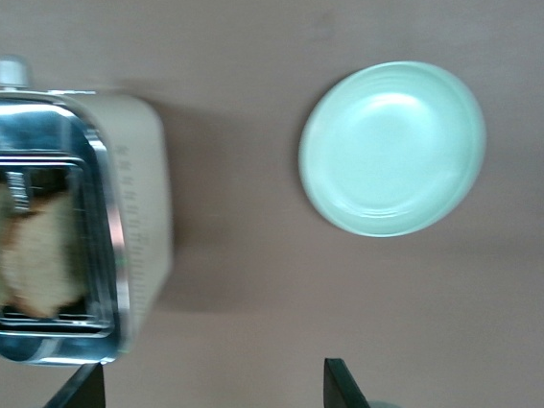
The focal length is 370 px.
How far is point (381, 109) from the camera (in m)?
0.420
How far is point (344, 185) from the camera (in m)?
0.453
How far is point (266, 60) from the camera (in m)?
0.417
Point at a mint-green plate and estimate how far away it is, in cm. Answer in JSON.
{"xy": [391, 154], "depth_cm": 43.7}
